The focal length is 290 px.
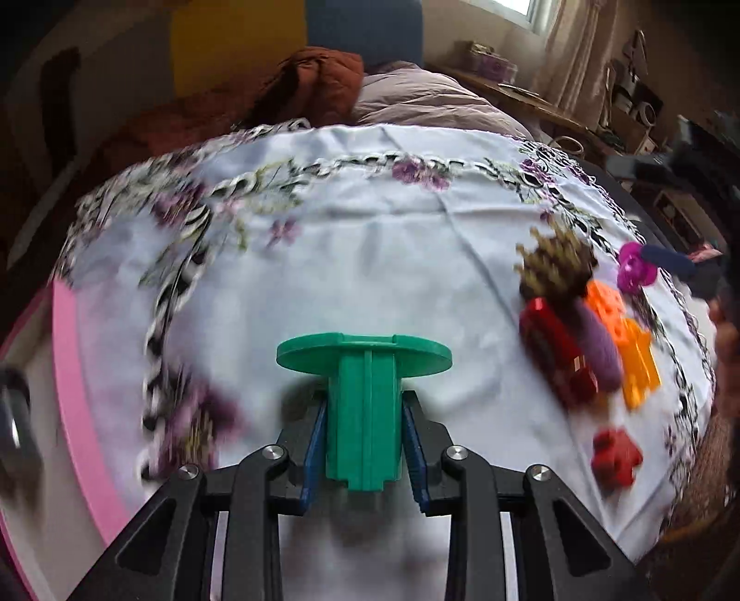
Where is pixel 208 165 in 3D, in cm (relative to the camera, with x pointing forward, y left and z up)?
(24.1, 16.9, 17.0)

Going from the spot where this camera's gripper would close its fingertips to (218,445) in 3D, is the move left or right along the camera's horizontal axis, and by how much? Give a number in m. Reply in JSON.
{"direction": "left", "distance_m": 0.068}

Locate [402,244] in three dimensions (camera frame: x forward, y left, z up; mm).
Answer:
(194, -27, 55)

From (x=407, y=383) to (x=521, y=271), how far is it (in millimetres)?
123

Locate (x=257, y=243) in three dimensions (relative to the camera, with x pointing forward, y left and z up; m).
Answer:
(0.180, 0.073, 0.054)

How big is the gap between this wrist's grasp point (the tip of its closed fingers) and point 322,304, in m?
0.059

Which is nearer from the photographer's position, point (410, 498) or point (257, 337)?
point (410, 498)

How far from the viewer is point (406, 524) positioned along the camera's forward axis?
0.103 meters

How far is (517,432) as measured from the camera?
0.130 m

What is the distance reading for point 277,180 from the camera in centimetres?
22.5

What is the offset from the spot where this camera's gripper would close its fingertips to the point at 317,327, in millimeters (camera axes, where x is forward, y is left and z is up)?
(22, 25, 32)

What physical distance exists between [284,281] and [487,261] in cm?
14.5

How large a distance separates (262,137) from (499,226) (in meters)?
0.287

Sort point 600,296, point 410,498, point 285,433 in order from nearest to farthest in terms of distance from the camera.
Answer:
point 285,433 → point 410,498 → point 600,296

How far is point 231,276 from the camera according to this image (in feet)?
0.537

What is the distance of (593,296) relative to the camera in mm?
173

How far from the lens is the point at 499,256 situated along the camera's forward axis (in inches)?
7.89

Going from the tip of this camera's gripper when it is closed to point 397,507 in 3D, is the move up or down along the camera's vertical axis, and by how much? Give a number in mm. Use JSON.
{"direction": "down", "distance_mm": 48}

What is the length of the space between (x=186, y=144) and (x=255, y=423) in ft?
1.695

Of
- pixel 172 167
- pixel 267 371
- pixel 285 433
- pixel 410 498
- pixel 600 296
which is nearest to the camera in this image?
pixel 285 433

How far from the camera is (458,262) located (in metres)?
0.191

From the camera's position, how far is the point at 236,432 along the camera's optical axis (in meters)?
0.117

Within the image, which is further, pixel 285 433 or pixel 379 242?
pixel 379 242

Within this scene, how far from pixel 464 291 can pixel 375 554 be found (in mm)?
159

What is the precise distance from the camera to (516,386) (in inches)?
5.69

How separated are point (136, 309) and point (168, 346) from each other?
0.171ft
